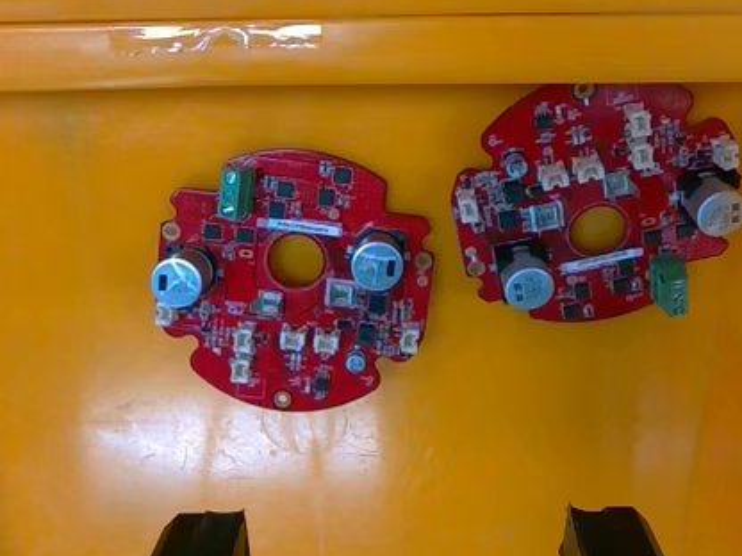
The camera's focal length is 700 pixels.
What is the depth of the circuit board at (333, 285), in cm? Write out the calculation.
Real span ~ 8.7 cm
Endpoints: (161, 261), (428, 299)
Apparent span = sqrt((428 - 161)**2 + (299 - 261)**2) = 270 px
Distance = focal length * real span / apparent span = 700 * 8.7 / 270 = 22.6 cm
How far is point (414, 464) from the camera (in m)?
0.270
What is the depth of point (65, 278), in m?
0.243
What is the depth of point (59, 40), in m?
0.156
